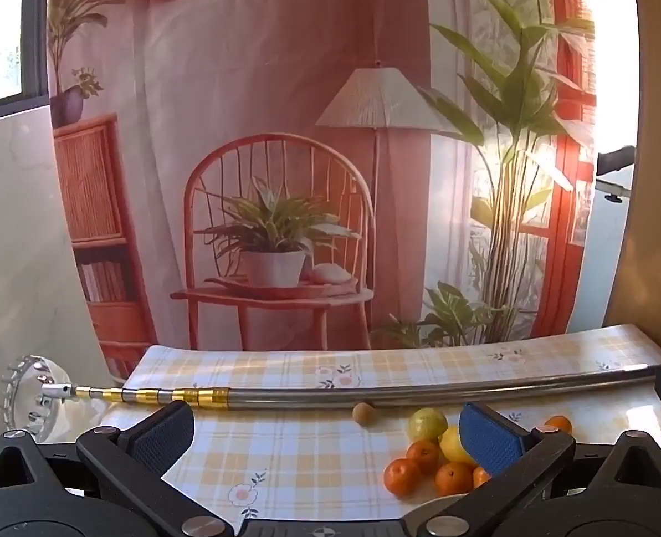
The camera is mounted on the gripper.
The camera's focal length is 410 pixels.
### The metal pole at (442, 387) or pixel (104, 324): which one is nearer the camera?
The metal pole at (442, 387).

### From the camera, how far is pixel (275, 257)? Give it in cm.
89.3 centimeters.

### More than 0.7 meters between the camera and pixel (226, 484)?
No.

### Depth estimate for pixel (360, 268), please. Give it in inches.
35.4 inches.

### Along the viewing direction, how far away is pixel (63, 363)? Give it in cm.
110.7 centimeters.

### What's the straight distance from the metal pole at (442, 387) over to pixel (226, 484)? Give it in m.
0.291 meters.

